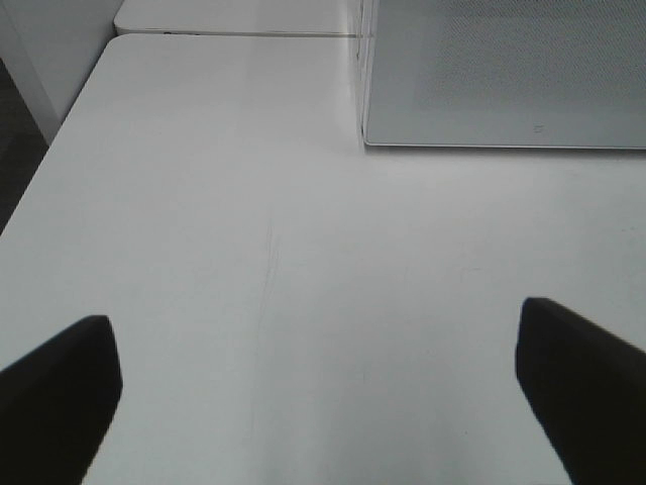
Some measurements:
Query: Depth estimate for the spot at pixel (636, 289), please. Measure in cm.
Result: Maybe 43.4 cm.
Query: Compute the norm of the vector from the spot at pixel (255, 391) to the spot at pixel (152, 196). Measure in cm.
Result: Around 23.3 cm, point to point.
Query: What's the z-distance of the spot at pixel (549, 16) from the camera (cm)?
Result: I'd estimate 42.4 cm.
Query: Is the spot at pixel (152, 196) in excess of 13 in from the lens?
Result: Yes
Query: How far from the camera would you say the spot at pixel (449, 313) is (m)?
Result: Roughly 0.418 m from the viewpoint.
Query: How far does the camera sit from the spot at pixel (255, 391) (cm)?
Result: Around 37.4 cm.
